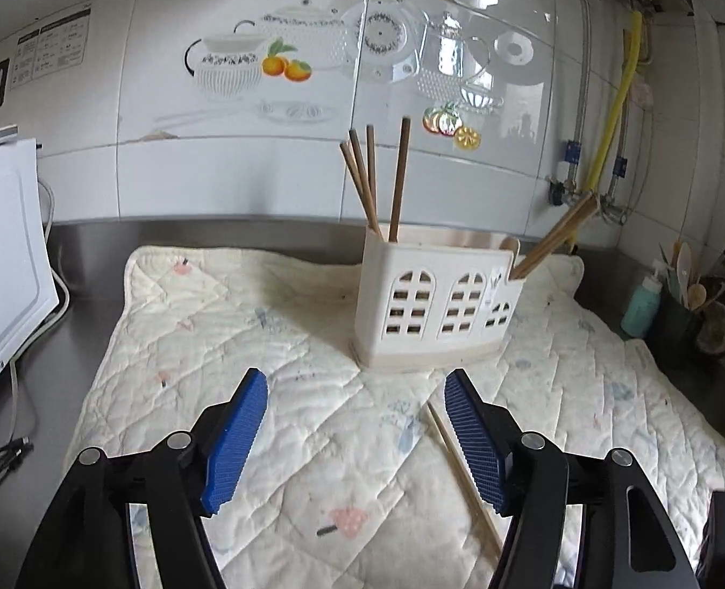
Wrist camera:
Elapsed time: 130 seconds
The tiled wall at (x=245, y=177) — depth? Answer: roughly 40.4 cm
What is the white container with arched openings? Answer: A chopstick holder
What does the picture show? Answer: A gripper with blue pads faces a white chopstick holder on a quilted cloth in front of a tiled wall.
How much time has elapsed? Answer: 130 seconds have elapsed.
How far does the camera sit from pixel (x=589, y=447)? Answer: roughly 25.9 cm
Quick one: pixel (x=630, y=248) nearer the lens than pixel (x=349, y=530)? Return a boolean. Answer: false
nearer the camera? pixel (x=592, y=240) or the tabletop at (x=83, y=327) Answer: the tabletop at (x=83, y=327)
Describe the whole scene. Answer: A white holder with chopsticks stands on a quilted, patterned cloth covering a counter, with another chopstick lying in front of it. Behind it is a white tiled wall decorated with kitchenware and fruit, and a yellow hose and a dark container of utensils are on the right. Two black gripper fingers with blue pads reach in from the bottom.
